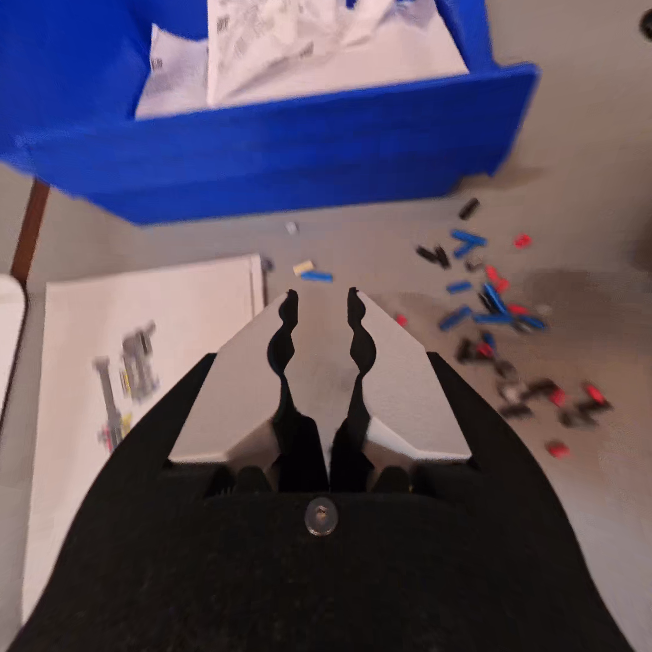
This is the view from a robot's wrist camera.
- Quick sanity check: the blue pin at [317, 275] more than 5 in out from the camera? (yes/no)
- yes
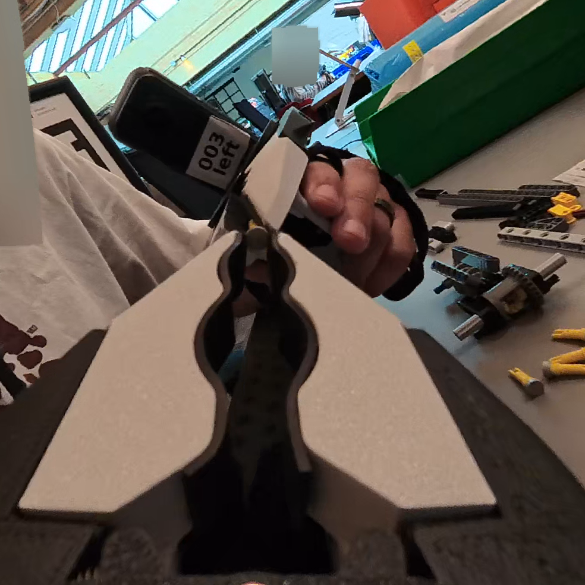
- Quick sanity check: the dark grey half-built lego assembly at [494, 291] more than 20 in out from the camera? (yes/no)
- no
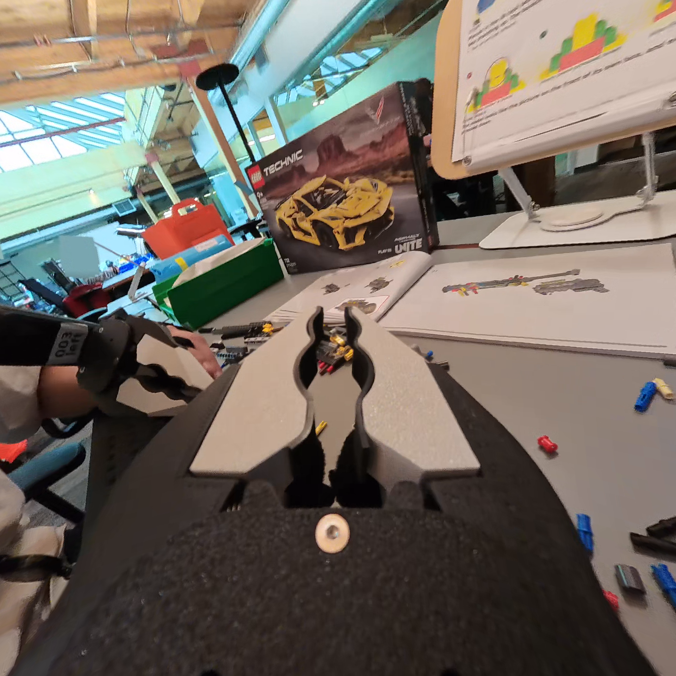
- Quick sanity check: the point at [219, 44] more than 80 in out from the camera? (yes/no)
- yes
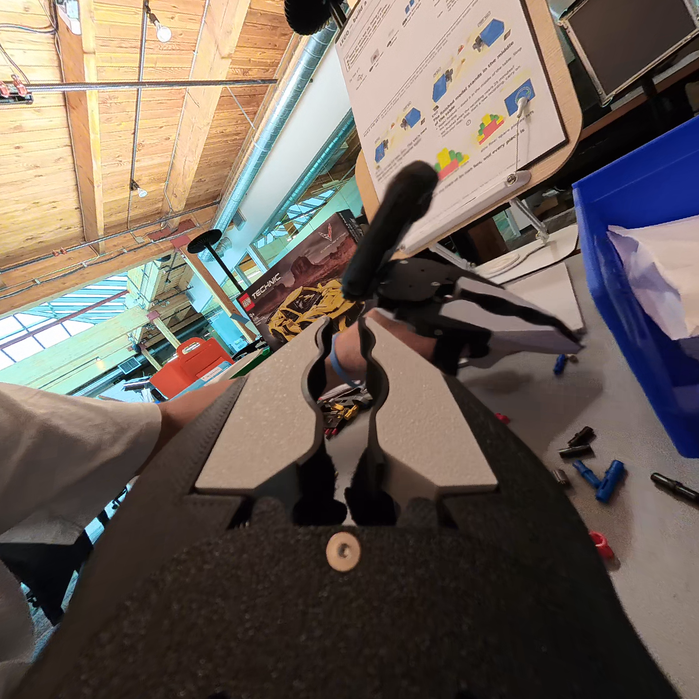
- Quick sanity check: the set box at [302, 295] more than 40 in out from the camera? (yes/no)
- no
